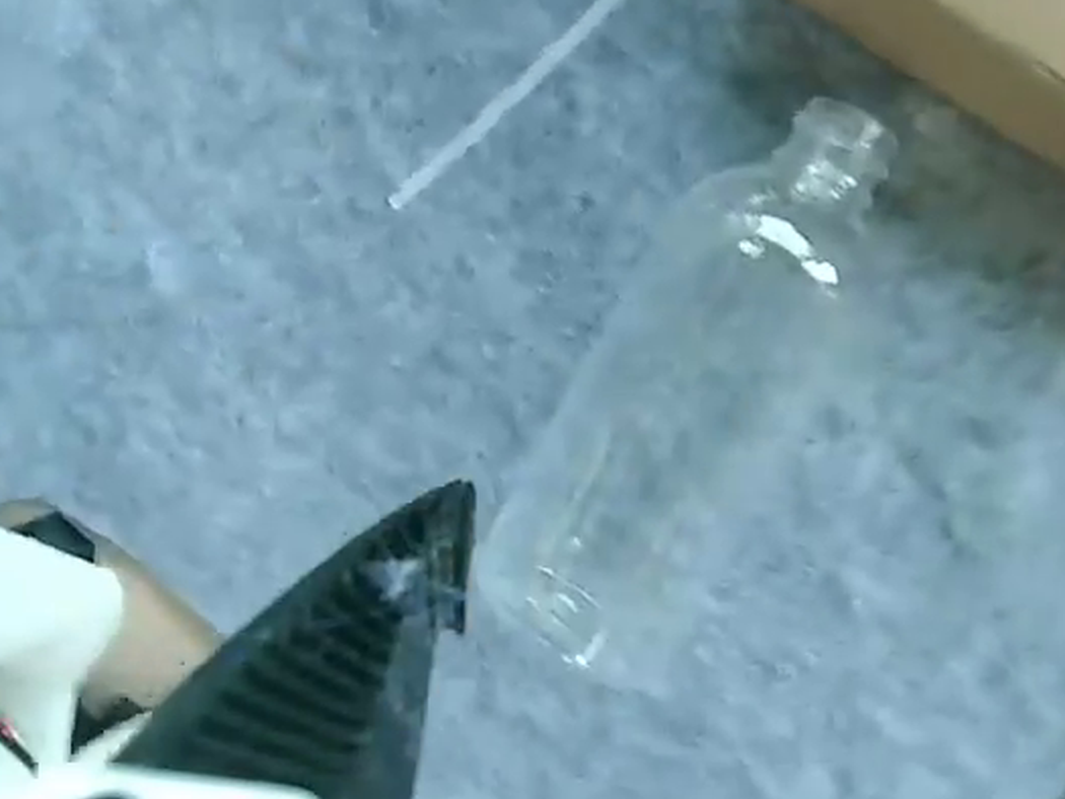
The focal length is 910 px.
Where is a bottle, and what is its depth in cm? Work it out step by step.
Location: (597, 552)
Edge pixels: (552, 644), (852, 108)
Size in pixels = sqrt((852 - 552)^2 + (644 - 108)^2) = 614 px
Physical size ≈ 13.0 cm
Depth = focal length * physical size / size in pixels = 910 * 13.0 / 614 = 19.3 cm
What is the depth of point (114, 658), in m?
0.216
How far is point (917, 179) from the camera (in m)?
0.186
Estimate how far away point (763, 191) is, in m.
0.191
